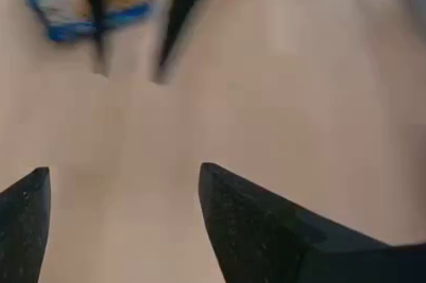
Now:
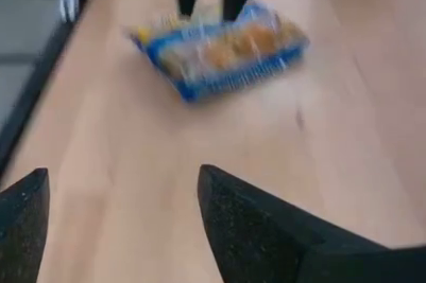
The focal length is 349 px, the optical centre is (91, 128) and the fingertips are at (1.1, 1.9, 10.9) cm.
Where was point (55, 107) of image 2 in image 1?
out of view
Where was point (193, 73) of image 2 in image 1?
[62, 19]
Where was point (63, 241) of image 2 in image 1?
out of view
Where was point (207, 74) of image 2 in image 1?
[73, 21]
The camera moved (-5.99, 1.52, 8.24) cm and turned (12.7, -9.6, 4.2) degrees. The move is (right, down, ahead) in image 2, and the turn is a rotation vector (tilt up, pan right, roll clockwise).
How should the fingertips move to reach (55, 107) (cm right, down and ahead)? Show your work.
Same point in image 1: out of view, so can't triangulate
Estimated depth: about 33.4 cm
Right of the camera = (x - centre x) * depth / focal length = (55 - 91) * 33.4 / 349 = -3.4 cm
Down from the camera = (y - centre y) * depth / focal length = (107 - 128) * 33.4 / 349 = -2.0 cm
Offset = (right, down, depth) - fingertips = (-3.4, -2.0, 33.4) - (1.1, 1.9, 10.9) = (-4.5, -3.9, 22.5) cm
Between the fingers? no
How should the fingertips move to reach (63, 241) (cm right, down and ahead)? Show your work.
Same point in image 1: out of view, so can't triangulate
Estimated depth: about 23.4 cm
Right of the camera = (x - centre x) * depth / focal length = (63 - 91) * 23.4 / 349 = -1.9 cm
Down from the camera = (y - centre y) * depth / focal length = (241 - 128) * 23.4 / 349 = 7.6 cm
Offset = (right, down, depth) - fingertips = (-1.9, 7.6, 23.4) - (1.1, 1.9, 10.9) = (-3.0, 5.7, 12.5) cm
Between the fingers? no
